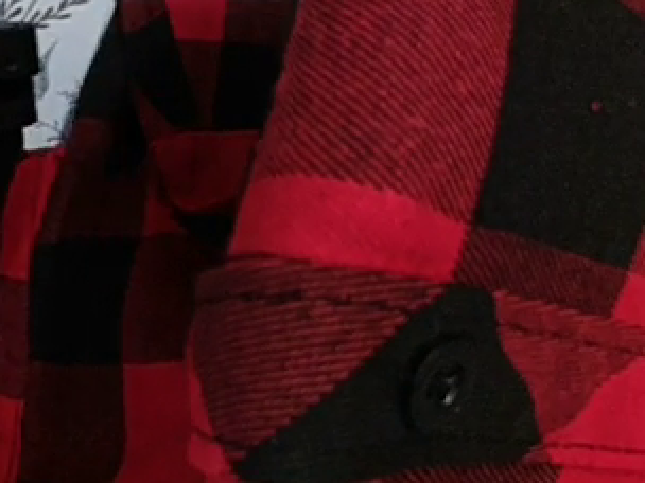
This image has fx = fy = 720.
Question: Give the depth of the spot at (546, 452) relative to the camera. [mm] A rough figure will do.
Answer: 92 millimetres.

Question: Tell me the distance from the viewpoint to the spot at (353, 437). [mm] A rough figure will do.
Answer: 78 millimetres.

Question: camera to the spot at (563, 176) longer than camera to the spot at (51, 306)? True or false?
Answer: False.

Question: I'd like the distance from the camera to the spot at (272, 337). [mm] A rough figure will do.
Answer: 78 millimetres.

